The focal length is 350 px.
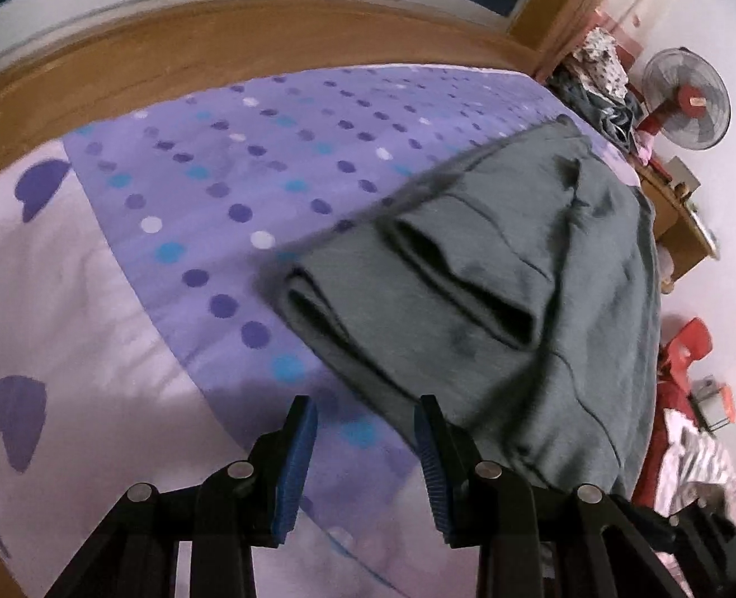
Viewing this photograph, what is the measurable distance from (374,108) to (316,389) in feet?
0.83

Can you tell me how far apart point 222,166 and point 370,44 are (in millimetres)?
265

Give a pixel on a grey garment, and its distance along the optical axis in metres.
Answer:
[479,287], 0.165 metres

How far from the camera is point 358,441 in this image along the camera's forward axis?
0.13 m

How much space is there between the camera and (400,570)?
104mm

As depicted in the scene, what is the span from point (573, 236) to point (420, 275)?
154 mm

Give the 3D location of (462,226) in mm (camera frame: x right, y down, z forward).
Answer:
(52, -40, 183)

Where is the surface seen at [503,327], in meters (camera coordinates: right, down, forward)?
(0.066, 0.013, 0.159)

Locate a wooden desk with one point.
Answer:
(674,219)

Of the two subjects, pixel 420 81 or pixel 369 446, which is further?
pixel 420 81

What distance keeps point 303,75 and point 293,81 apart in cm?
1.9

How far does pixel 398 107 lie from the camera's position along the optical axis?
0.29 m

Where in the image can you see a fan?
(686, 107)

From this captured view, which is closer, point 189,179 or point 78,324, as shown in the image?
point 78,324

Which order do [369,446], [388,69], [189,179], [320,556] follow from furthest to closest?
[388,69], [189,179], [369,446], [320,556]

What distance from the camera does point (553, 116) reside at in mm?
555

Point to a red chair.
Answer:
(689, 343)

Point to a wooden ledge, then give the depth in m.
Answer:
(142, 69), 0.163 m

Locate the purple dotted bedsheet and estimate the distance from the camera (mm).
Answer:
(198,191), 169 mm

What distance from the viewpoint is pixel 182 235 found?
5.99 inches

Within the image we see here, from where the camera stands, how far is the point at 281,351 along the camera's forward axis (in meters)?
0.14

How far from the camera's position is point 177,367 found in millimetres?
121

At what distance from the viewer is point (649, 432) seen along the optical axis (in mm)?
176
